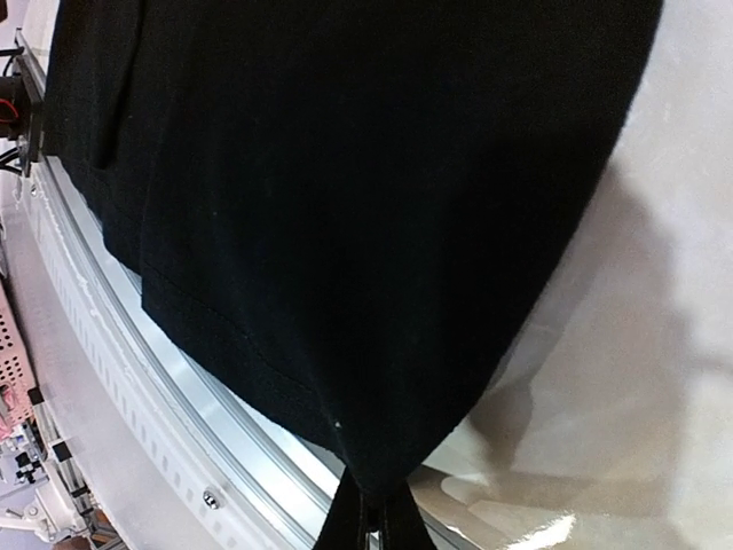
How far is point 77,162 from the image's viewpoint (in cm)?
16.7

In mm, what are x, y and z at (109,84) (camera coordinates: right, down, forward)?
(-107, -78, 123)

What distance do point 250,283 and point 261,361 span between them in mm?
27

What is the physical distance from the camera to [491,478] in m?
0.079

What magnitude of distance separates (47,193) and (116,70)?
0.172m

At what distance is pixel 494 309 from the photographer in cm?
7.0

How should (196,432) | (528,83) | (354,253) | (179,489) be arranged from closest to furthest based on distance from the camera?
(528,83) < (354,253) < (196,432) < (179,489)

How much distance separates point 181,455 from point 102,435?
0.540ft

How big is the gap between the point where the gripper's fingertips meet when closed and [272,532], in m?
0.079

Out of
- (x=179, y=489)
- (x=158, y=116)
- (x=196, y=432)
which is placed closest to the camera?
(x=158, y=116)

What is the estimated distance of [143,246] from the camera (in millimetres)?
132

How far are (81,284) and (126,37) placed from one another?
0.152 metres

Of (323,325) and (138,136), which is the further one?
(138,136)

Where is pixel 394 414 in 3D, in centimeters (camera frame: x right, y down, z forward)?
(0.6, 3.2, 8.6)

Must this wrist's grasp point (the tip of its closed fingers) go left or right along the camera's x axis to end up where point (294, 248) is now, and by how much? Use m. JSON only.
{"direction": "left", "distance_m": 0.018}

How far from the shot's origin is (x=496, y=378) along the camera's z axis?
0.243 ft

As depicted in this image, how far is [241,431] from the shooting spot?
12.7 centimetres

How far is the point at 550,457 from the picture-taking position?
0.232ft

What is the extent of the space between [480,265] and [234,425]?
0.349 feet

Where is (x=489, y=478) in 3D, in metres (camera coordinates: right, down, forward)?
(0.028, 0.047, 0.079)

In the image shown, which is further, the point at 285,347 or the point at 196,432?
the point at 196,432

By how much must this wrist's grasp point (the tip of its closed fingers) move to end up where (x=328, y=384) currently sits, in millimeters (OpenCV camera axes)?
(-11, -26, -2)

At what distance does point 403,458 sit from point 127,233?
0.139m

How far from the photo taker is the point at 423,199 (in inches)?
2.80

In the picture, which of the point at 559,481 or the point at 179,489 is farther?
the point at 179,489

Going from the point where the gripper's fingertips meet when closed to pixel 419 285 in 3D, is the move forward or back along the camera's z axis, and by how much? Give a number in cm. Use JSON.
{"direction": "back", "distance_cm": 1.7}

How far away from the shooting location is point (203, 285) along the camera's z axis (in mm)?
119
